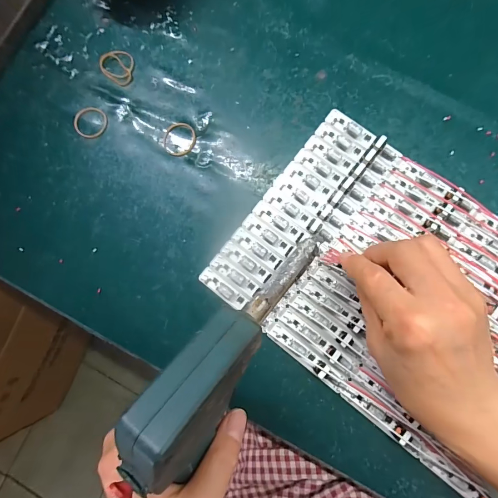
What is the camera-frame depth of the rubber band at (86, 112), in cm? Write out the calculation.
Edges: (73, 123), (108, 123)
True span across the view ≈ 3.3 cm
Span in the image = 108 − 73 = 35 px
Focal length ≈ 330 px
Distance = focal length × true span ÷ span in the image = 330 × 3.3 ÷ 35 = 31.1 cm
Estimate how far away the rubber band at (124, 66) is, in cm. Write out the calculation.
Edges: (118, 50), (118, 85)
True span across the view ≈ 3.4 cm
Span in the image = 85 − 50 = 35 px
Distance = focal length × true span ÷ span in the image = 330 × 3.4 ÷ 35 = 32.1 cm
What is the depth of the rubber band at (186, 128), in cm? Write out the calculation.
Edges: (179, 122), (179, 157)
True span across the view ≈ 3.2 cm
Span in the image = 157 − 122 = 35 px
Distance = focal length × true span ÷ span in the image = 330 × 3.2 ÷ 35 = 30.2 cm
